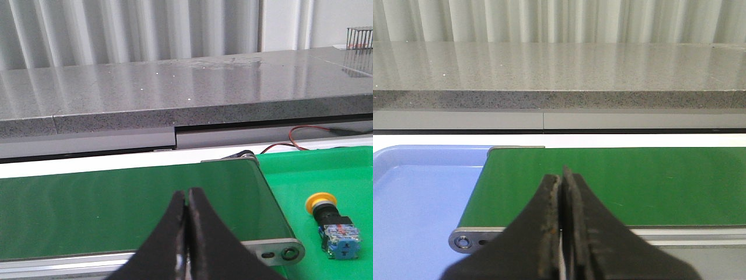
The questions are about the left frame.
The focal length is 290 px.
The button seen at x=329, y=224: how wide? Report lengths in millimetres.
38 millimetres
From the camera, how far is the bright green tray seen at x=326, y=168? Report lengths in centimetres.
Close to 48.0 centimetres.
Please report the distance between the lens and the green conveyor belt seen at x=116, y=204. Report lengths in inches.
12.8 inches or so.
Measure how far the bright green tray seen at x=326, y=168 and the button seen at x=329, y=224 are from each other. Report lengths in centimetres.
approx 17.7 centimetres
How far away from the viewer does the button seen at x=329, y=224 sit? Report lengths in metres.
About 0.324 metres.
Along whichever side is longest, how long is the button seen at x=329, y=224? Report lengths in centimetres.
Around 7.9 centimetres, longest side.
